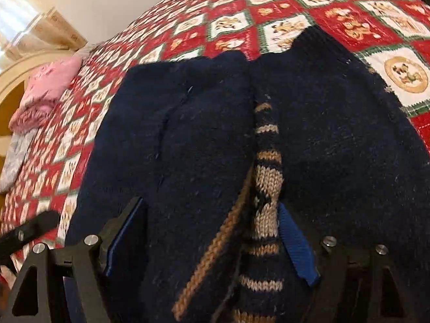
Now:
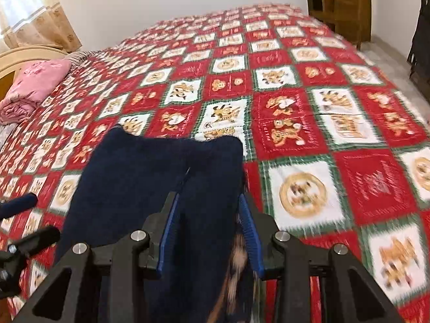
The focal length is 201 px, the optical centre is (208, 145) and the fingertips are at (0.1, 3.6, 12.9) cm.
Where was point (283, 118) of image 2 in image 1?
[350, 21]
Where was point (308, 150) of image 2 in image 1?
[387, 41]
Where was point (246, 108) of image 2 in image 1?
[308, 19]
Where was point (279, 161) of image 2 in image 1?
[370, 50]
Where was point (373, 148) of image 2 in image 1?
out of view
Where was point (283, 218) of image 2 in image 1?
[403, 95]
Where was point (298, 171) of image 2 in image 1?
[390, 56]
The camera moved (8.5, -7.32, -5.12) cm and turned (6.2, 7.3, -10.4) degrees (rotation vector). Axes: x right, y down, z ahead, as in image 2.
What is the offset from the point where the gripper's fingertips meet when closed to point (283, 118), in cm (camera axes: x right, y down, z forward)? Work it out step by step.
Same point in image 1: (350, 21)
Lens distortion: too large to triangulate
Estimated depth ≈ 27.4 cm
Right of the camera ≈ 10.8 cm
Down from the camera ≈ -3.9 cm
Offset = (right, down, depth) - fingertips = (10.8, -3.9, 27.4) - (0.1, 3.6, 12.9) = (10.7, -7.5, 14.5) cm
Is that point where the fingertips would close? no
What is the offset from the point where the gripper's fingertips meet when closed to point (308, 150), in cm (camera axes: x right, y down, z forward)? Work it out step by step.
Same point in image 1: (387, 41)
Lens distortion: too large to triangulate
Estimated depth ≈ 22.6 cm
Right of the camera ≈ 12.3 cm
Down from the camera ≈ 0.6 cm
Offset = (right, down, depth) - fingertips = (12.3, 0.6, 22.6) - (0.1, 3.6, 12.9) = (12.2, -3.0, 9.7) cm
Is that point where the fingertips would close? no
